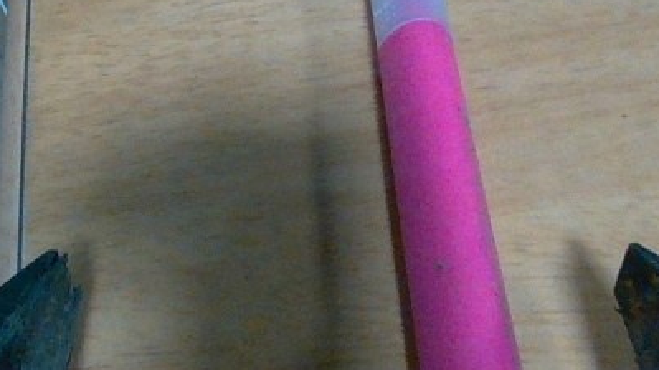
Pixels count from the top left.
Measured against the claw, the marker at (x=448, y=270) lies right.
